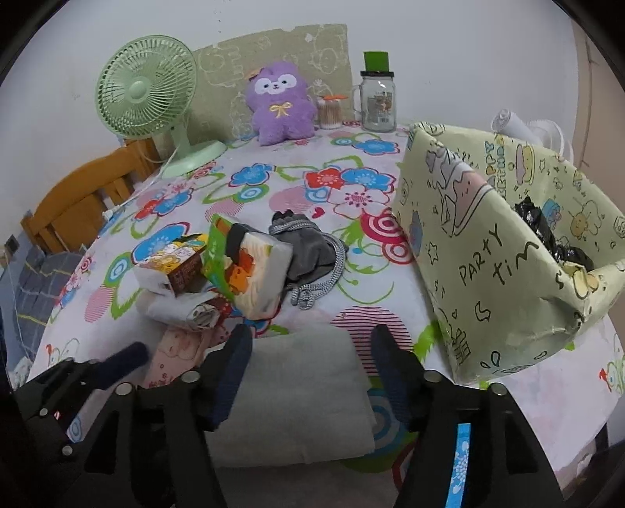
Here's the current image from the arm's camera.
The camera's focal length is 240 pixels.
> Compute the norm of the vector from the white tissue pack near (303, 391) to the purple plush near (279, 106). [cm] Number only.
49.0
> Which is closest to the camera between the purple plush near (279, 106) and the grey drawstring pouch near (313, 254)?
grey drawstring pouch
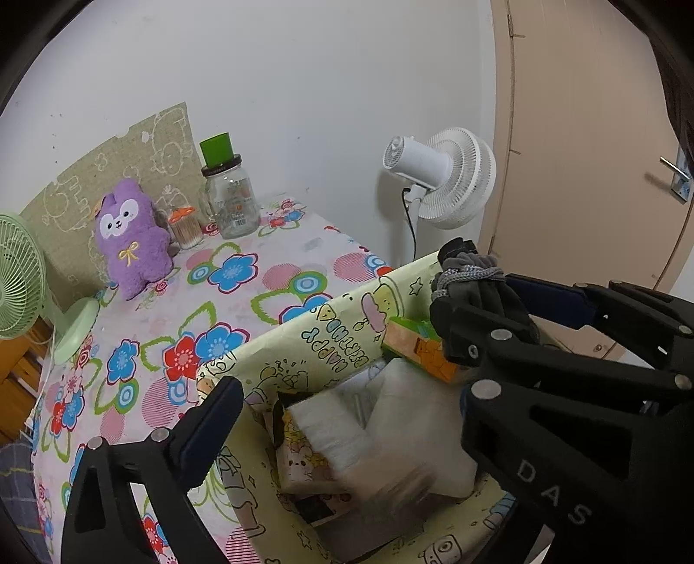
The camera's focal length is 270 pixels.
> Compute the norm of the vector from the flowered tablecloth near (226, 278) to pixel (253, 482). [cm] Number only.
31.3
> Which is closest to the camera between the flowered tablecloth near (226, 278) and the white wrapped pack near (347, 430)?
white wrapped pack
